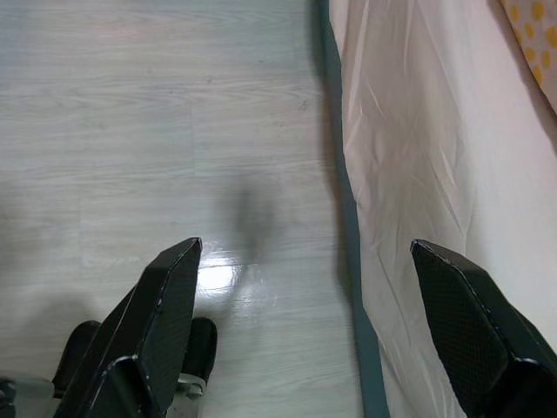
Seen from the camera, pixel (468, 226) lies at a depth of 33.8 centimeters.
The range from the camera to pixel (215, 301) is 70.3 centimeters.
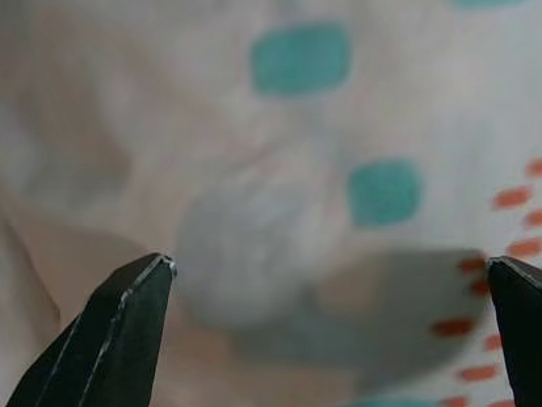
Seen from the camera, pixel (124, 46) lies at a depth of 12.3 centimeters.
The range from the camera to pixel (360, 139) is 11.2 centimeters.
